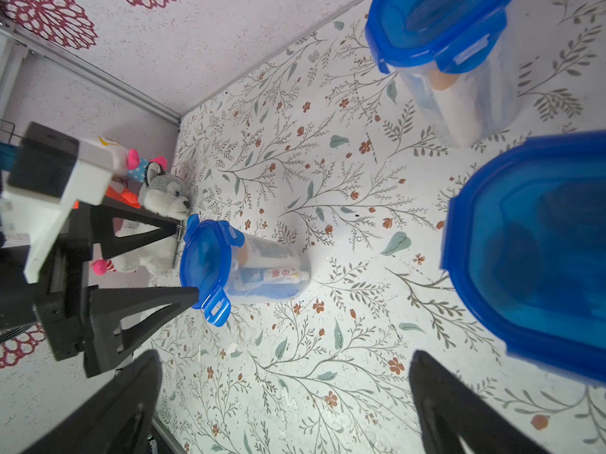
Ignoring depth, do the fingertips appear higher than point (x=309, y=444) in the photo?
yes
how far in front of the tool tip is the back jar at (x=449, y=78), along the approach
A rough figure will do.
approximately 130mm
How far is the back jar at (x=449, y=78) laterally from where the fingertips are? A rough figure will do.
right by 107mm
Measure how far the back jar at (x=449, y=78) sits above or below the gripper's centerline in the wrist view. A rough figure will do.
up by 92mm
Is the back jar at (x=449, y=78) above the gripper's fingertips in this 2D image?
yes
